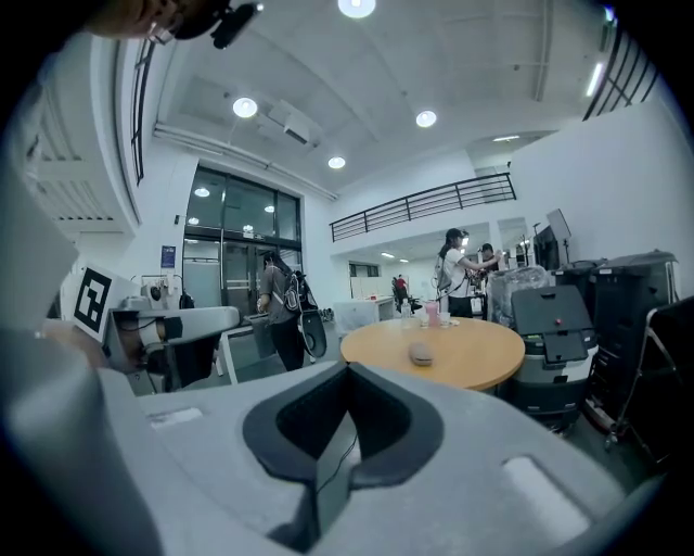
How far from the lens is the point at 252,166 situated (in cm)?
367.5

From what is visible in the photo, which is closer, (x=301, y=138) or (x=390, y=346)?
(x=390, y=346)

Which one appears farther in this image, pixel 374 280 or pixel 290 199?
pixel 374 280

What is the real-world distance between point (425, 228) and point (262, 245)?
4.62 metres

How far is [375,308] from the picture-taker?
283.0 cm

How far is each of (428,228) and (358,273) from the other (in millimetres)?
4070

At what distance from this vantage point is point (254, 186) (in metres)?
4.19

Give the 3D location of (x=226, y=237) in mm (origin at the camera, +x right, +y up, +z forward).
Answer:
(-3046, 1032, 3469)

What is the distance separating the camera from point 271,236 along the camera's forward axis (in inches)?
182.35

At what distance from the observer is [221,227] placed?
135.73 inches

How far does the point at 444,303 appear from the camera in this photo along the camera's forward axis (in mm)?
1829

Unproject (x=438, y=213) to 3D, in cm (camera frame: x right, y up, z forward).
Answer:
(250.2, 181.3, 404.6)

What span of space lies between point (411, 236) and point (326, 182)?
387.3 centimetres

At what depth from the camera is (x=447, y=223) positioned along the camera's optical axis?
3926mm

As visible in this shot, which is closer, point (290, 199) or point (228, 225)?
point (228, 225)

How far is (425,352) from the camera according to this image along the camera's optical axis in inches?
22.51

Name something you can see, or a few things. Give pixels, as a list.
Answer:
- backpack [297, 291]

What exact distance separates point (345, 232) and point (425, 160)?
368.8cm
